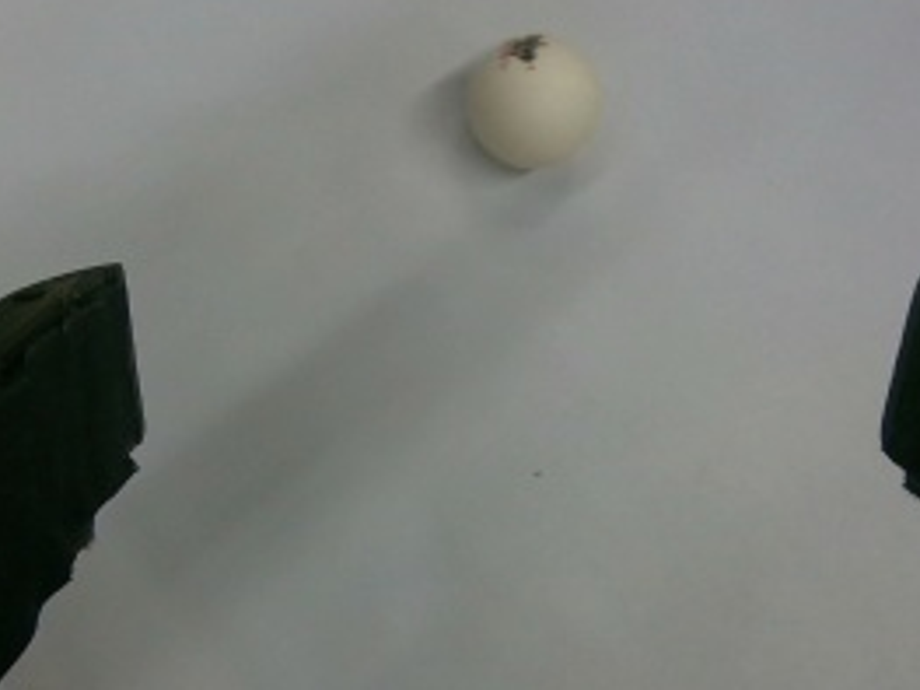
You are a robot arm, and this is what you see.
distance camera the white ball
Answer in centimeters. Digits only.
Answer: 21.3
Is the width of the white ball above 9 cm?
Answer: no
